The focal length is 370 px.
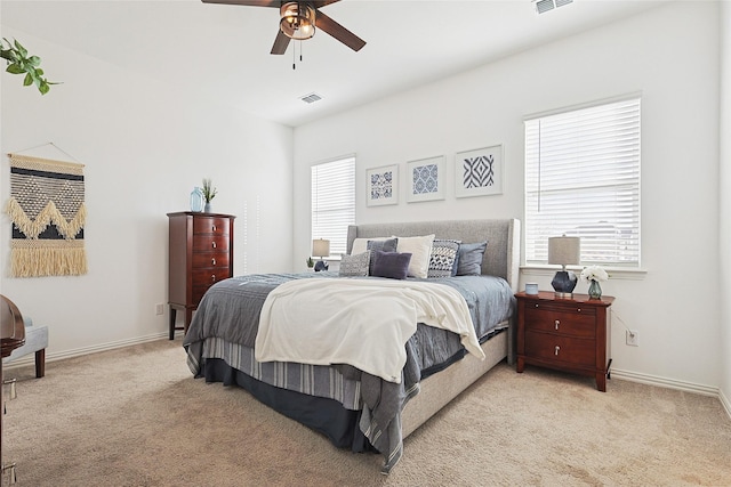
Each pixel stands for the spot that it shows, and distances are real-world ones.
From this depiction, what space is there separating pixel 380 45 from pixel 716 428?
147 inches

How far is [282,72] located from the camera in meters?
4.01

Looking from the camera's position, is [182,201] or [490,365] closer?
[490,365]

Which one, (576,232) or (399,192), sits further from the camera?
(399,192)

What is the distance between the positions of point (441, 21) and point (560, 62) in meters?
1.19

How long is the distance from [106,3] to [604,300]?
4.51 m

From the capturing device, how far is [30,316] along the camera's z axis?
3.33 m

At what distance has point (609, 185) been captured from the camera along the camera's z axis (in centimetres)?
311

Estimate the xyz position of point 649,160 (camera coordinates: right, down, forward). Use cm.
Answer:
(224, -66, 293)

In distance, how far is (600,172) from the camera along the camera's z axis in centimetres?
316

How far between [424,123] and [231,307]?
9.86 feet

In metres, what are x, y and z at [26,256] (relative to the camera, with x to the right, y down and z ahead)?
(-3.02, 0.11, 3.30)

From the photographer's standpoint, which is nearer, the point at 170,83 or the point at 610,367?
the point at 610,367

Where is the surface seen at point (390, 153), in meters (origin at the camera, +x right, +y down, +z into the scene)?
(0.31, -1.13, 4.64)

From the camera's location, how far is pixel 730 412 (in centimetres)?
232

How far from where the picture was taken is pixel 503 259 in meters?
3.50

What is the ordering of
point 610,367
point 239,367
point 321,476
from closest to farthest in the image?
1. point 321,476
2. point 239,367
3. point 610,367

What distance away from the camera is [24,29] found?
3.22 metres

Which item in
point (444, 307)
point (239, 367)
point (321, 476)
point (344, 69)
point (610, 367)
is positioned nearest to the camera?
point (321, 476)

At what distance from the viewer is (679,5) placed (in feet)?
9.27

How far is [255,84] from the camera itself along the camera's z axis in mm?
4312

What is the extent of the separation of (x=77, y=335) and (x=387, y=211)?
3506mm

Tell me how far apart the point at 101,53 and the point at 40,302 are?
8.04 feet
